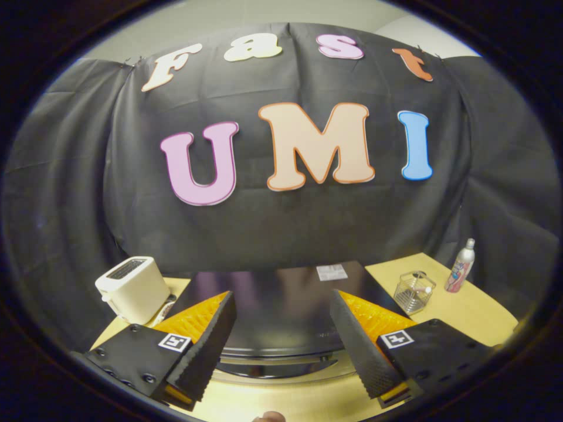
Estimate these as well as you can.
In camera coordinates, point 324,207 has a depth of 22.7 inches.
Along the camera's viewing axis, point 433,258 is 26.0 inches out.
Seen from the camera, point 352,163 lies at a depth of 21.2 inches.
